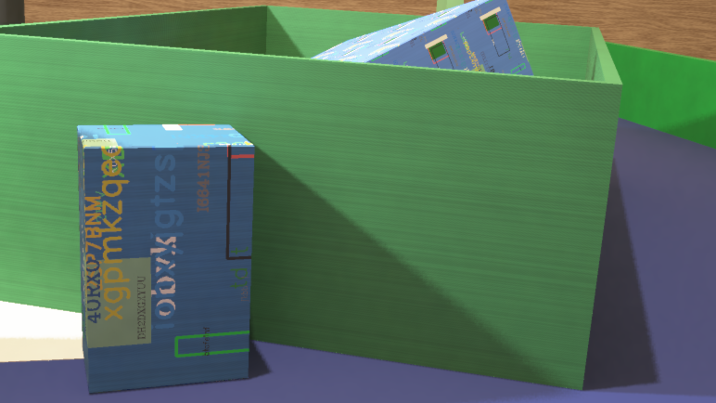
1. The box at (164,253) — depth?
46.1 cm
2. Does the point at (572,75) appear deeper in the image than the point at (71,328)? True or false?
true
3. How far off is the point at (417,260) from whoever took this picture?
51.1 cm
4. Work out how far the point at (439,339) is from the camera's viewpoint.
51.9 cm
5. What distance separates the point at (319,276) from the camera?
52.7 cm
6. What's the 3D distance the box at (164,253) to the point at (572,75)?
69.7 cm
7. How far away does the point at (523,368) sit from the point where this was shot?
51.1 cm
